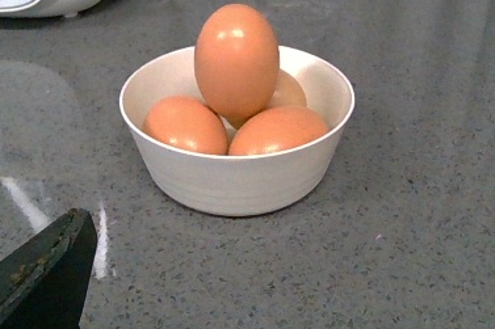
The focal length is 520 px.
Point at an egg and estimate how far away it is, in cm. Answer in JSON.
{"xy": [177, 121], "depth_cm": 25.7}
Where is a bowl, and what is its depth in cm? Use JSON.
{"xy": [212, 184], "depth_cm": 23.7}
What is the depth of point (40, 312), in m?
0.080
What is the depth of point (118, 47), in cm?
43.4
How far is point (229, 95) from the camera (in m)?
0.258
